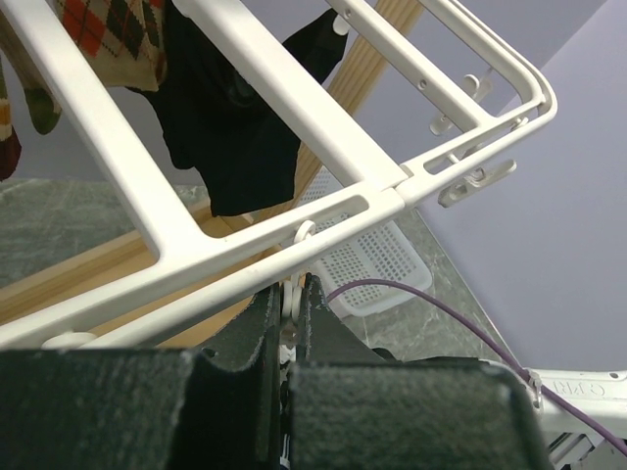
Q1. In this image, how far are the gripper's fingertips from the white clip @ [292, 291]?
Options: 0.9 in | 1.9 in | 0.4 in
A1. 0.9 in

